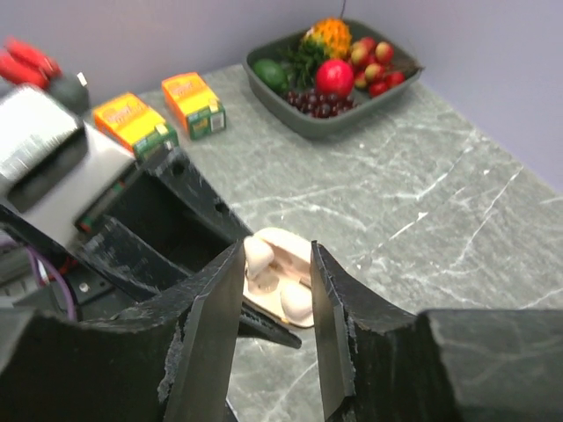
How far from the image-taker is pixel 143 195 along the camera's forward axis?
0.186 metres

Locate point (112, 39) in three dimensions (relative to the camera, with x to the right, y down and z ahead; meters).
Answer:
(-0.314, -0.304, 0.611)

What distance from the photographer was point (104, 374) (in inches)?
1.91

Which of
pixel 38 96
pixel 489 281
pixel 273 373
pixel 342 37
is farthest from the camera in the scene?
pixel 342 37

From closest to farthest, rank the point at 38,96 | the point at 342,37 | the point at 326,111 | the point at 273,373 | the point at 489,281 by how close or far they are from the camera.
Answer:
the point at 38,96, the point at 273,373, the point at 489,281, the point at 326,111, the point at 342,37

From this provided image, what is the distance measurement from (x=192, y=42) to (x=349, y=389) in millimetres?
774

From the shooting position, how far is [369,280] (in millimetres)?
520

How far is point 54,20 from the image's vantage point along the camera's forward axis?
54.1 cm

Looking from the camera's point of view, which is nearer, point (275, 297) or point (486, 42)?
point (275, 297)

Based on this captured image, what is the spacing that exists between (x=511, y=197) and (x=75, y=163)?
71.6 centimetres

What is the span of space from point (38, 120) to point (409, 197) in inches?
22.84

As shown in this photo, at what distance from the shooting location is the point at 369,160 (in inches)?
25.83

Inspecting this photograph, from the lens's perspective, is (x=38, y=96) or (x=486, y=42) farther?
(x=486, y=42)

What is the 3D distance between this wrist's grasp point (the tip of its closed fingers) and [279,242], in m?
0.034

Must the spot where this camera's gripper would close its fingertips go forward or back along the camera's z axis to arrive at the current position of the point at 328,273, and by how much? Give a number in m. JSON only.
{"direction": "back", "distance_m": 0.043}

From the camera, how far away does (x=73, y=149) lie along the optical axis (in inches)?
6.03

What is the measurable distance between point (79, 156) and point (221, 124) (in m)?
0.494

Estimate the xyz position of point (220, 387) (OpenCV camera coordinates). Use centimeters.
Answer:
(-2.1, 5.7, 10.9)

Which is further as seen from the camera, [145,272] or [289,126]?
[289,126]

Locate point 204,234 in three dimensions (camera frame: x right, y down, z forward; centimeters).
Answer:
(-5.1, 1.5, 21.2)

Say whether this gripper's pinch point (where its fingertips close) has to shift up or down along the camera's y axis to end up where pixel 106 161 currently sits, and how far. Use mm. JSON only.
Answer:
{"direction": "up", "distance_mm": 44}

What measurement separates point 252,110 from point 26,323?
69.1 cm

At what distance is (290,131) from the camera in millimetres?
673

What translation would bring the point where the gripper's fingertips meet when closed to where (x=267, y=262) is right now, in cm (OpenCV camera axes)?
(-0.5, 1.0, 3.3)

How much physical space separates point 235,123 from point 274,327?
1.767ft

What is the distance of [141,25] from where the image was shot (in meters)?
0.625

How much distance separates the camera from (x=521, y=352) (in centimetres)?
3.1
